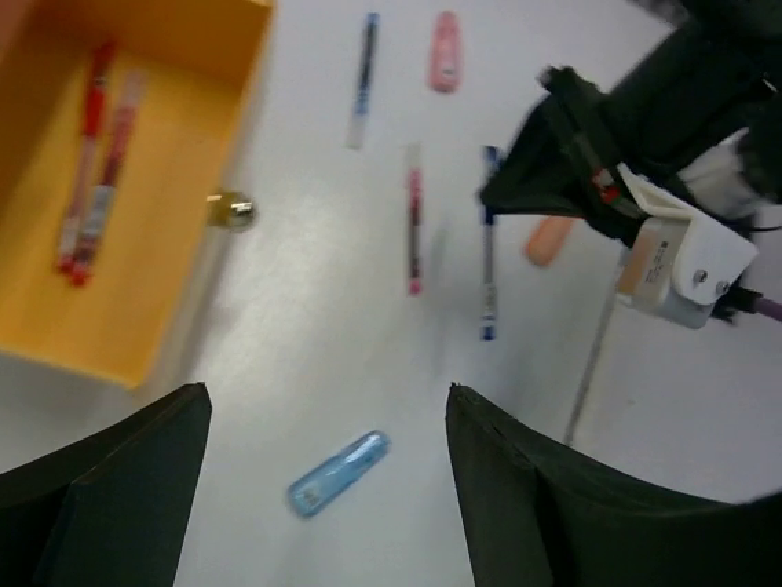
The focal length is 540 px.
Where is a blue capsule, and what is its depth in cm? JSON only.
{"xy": [339, 473], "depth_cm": 39.8}
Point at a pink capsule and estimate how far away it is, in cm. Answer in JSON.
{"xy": [445, 51], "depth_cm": 51.1}
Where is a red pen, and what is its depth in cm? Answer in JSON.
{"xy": [415, 232], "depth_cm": 46.9}
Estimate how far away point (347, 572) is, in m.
0.395
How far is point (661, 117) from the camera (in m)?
0.258
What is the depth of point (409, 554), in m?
0.407
